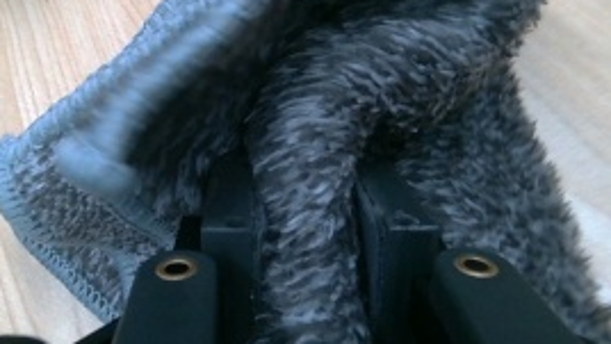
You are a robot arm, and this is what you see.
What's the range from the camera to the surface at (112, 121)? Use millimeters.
About 77 mm.
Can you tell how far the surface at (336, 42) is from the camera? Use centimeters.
About 9.0 cm.
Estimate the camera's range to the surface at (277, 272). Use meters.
About 0.078 m.
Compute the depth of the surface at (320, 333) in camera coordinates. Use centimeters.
About 7.5 cm.
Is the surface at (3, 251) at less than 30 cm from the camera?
Yes.
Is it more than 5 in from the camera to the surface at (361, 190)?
No.
